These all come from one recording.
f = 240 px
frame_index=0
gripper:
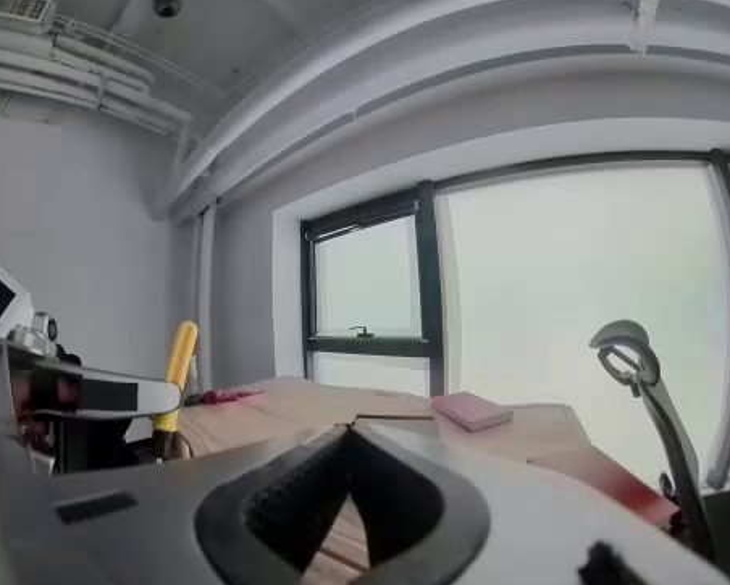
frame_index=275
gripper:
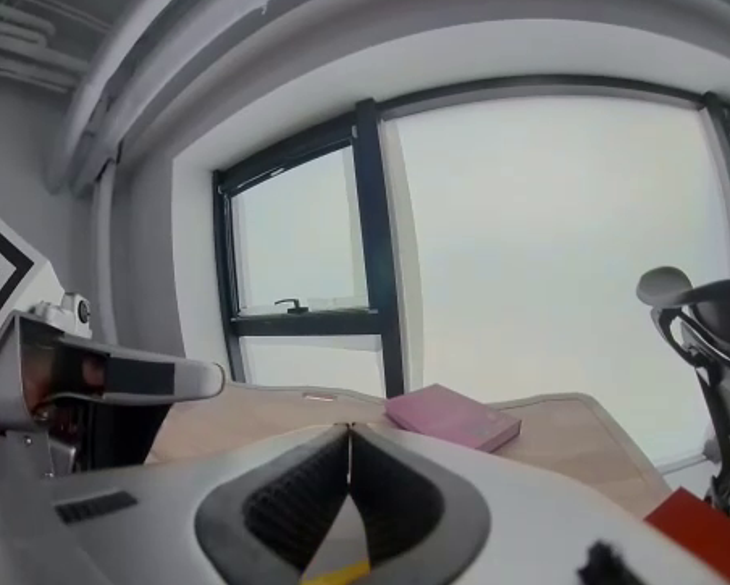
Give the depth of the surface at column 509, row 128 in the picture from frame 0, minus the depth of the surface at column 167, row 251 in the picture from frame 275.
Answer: -0.154 m
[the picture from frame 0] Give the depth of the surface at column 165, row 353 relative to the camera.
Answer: Approximately 1.635 m
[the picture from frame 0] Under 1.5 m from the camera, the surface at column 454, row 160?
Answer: Yes
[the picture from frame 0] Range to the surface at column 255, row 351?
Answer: Approximately 1.537 m
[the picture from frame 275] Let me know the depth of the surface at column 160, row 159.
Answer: Approximately 1.005 m
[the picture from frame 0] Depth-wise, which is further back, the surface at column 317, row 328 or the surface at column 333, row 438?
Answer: The surface at column 317, row 328
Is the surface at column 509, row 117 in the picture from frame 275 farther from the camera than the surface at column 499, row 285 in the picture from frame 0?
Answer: No
